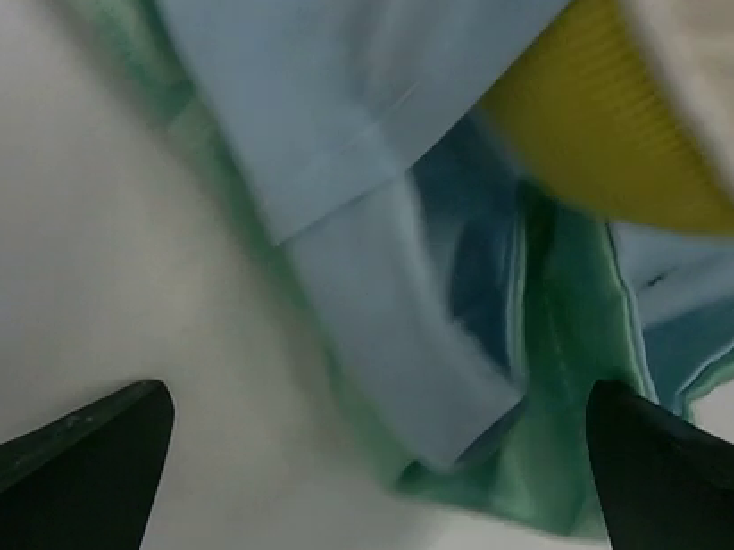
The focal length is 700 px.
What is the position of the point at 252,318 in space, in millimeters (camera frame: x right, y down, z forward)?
(-24, 9, 151)

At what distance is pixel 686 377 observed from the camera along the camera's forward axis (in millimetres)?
178

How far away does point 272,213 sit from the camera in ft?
0.40

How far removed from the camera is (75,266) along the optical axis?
5.30 inches

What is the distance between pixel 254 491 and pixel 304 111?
91mm

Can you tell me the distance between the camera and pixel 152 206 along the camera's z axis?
0.14 meters

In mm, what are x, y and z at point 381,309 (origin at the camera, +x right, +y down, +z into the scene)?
(3, 6, 128)

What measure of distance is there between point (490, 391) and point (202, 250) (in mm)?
64

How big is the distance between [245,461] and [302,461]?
0.046ft

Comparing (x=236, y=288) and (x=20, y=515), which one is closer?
(x=20, y=515)

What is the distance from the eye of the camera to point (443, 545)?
192mm

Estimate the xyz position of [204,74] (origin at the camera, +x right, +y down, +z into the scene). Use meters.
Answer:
(-0.027, -0.033, 0.119)

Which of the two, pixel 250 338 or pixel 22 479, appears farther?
pixel 250 338

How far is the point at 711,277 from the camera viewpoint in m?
0.18

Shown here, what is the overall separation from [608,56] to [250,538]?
132 millimetres

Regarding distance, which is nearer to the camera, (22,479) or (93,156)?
(22,479)

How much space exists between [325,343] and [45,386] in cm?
5.8

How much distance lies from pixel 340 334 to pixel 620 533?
0.06 m

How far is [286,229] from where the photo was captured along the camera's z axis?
4.84 inches

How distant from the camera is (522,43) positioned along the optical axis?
0.10 metres

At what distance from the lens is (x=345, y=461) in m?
0.17
